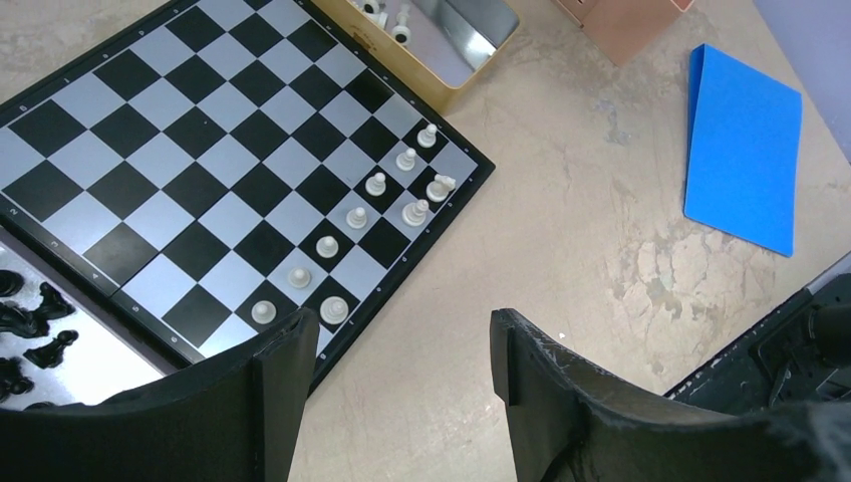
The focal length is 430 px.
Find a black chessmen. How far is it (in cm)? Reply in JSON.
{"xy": [45, 356], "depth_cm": 26.3}
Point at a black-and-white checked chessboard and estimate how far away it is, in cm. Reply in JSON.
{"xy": [193, 150], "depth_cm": 31.3}
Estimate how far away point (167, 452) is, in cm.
6.2
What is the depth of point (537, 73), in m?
0.452
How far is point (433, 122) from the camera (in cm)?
38.1
